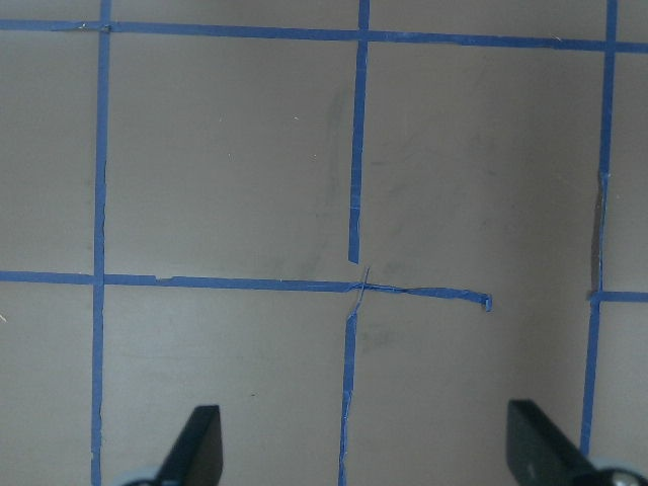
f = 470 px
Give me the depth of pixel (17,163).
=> ~44.4 cm
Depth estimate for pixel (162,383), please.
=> ~45.7 cm
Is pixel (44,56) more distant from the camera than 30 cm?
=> yes
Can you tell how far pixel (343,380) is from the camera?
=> ~45.8 cm
